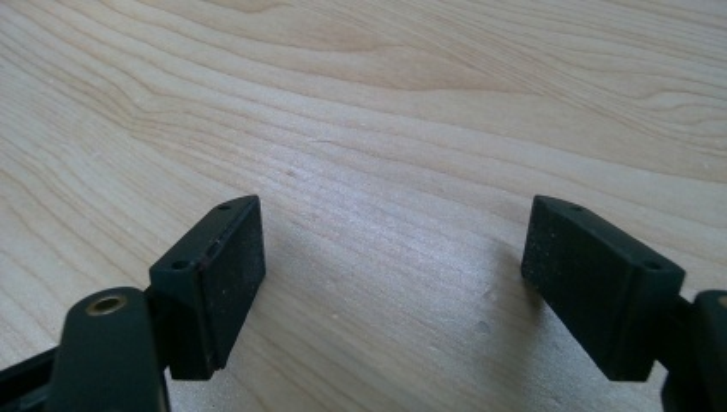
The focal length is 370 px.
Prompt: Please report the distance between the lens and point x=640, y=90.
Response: 135 millimetres

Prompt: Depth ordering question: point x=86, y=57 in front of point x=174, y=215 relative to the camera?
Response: No

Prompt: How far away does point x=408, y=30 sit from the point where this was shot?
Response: 150 millimetres

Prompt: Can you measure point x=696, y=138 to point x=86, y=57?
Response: 224 millimetres

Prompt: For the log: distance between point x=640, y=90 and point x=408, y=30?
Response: 89 millimetres

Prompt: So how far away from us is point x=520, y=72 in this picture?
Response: 139 millimetres

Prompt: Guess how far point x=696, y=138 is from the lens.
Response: 124 millimetres

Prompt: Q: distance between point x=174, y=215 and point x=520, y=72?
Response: 130 millimetres

